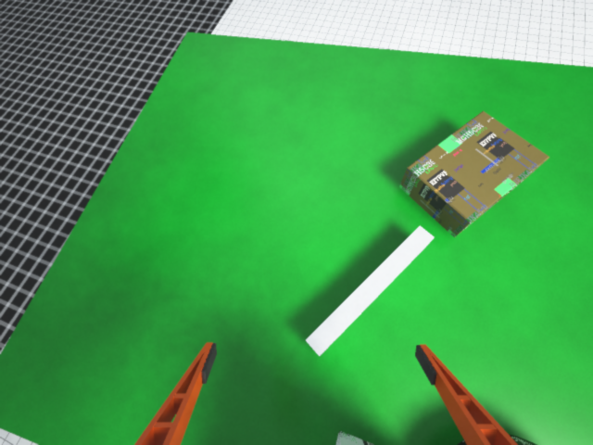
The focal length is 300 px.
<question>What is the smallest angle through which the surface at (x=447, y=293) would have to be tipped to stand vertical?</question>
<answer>90°</answer>
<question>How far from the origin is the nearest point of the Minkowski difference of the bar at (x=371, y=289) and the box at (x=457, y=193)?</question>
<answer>22 millimeters</answer>
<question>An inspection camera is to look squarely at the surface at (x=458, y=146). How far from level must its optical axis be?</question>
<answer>90°</answer>
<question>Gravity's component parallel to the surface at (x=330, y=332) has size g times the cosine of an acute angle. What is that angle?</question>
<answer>90°</answer>
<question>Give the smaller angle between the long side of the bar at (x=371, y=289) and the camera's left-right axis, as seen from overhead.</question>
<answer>42°</answer>
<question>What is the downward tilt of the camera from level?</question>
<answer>66°</answer>
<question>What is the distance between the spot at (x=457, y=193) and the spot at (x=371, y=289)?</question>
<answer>91 millimeters</answer>
